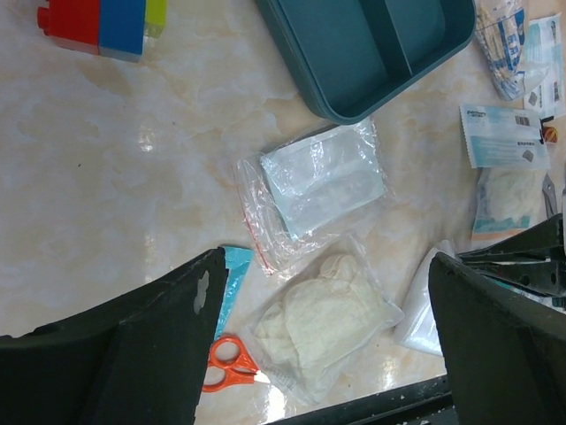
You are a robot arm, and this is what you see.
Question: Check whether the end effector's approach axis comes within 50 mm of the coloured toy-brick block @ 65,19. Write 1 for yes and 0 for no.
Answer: 0

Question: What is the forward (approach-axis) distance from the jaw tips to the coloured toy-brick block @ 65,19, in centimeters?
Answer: 9.5 cm

